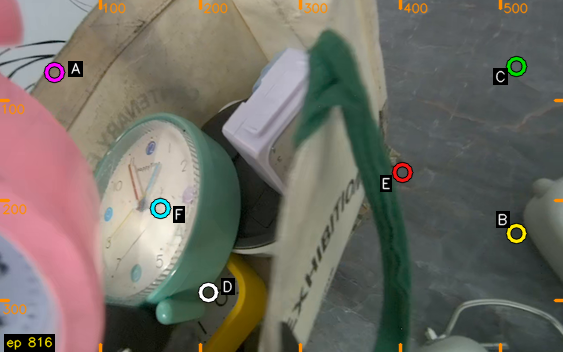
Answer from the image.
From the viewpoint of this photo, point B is 0.262 metres away.
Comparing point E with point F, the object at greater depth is point E.
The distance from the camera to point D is 0.182 metres.
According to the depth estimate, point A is 0.173 metres from the camera.
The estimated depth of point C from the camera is 0.314 metres.
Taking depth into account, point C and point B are 0.153 metres apart.
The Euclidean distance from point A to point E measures 0.311 metres.
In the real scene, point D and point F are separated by 0.061 metres, point to point.
